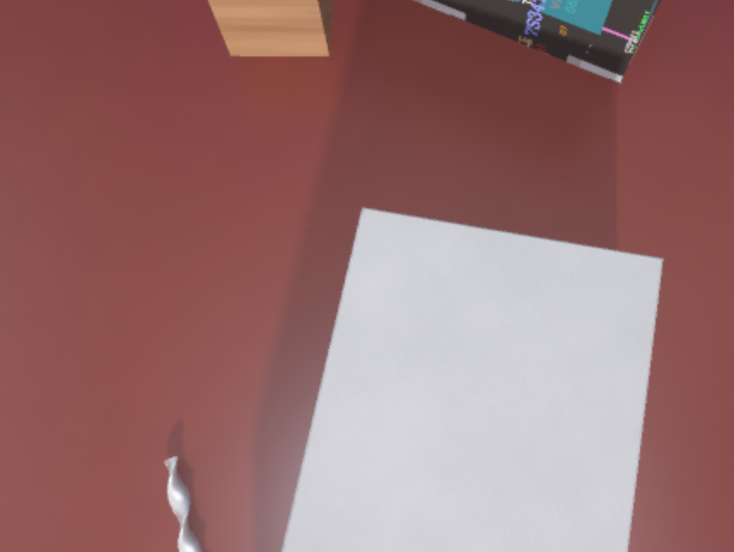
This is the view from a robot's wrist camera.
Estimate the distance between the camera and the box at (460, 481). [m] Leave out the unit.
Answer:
0.193
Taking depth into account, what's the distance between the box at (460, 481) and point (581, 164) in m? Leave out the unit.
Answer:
0.146
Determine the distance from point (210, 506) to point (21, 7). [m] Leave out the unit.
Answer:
0.235
